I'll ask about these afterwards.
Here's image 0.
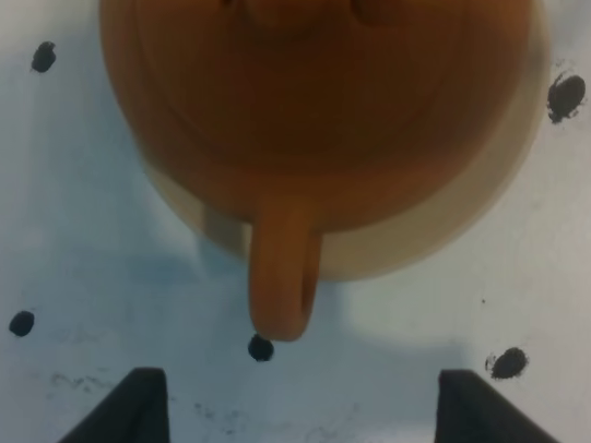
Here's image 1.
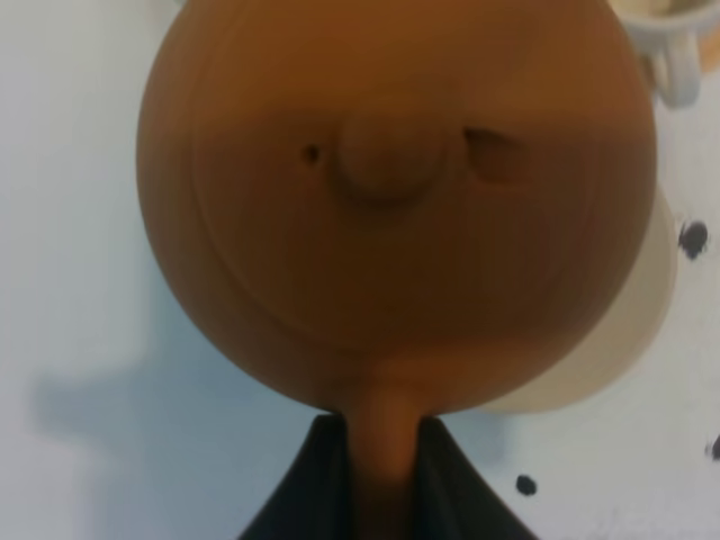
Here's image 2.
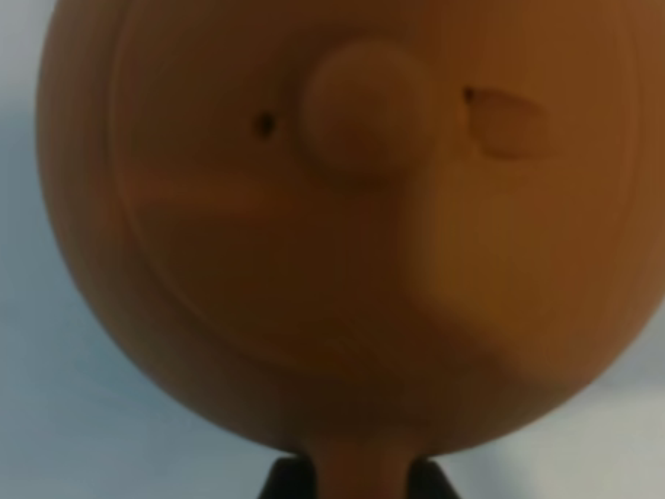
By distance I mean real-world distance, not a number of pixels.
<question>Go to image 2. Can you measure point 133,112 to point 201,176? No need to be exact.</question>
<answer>1 centimeter</answer>
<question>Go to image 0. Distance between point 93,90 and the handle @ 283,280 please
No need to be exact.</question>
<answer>10 centimeters</answer>
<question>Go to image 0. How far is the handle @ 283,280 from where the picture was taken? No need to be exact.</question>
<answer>14 centimeters</answer>
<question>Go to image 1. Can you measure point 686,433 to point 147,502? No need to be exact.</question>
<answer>23 centimeters</answer>
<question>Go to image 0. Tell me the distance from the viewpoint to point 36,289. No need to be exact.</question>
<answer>20 centimeters</answer>
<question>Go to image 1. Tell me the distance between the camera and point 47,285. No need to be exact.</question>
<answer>31 centimeters</answer>
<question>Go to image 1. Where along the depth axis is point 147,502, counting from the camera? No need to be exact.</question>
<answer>31 centimeters</answer>
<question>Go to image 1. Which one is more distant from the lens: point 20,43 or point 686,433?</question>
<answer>point 20,43</answer>
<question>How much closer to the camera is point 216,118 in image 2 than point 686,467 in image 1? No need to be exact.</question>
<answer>15 centimeters</answer>
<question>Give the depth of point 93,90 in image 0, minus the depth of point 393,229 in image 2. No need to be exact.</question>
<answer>10 centimeters</answer>
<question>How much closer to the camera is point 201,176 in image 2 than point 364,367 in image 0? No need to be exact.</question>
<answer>10 centimeters</answer>
